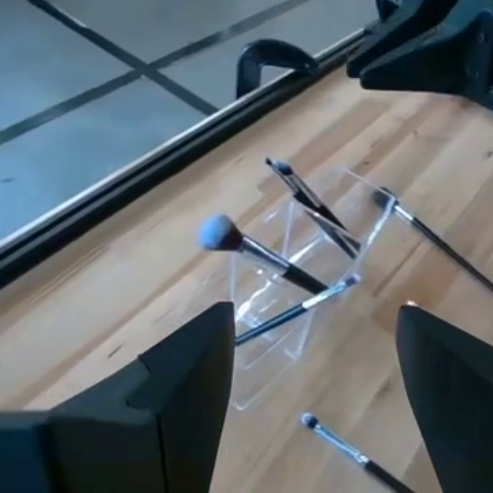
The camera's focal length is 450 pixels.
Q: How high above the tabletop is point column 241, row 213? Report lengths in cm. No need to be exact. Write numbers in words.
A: zero centimetres
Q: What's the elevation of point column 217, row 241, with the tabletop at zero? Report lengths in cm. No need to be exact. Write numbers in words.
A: ten centimetres
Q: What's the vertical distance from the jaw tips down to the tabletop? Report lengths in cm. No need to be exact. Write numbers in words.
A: twenty-two centimetres
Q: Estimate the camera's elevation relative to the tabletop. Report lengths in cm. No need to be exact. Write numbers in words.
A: thirty-two centimetres
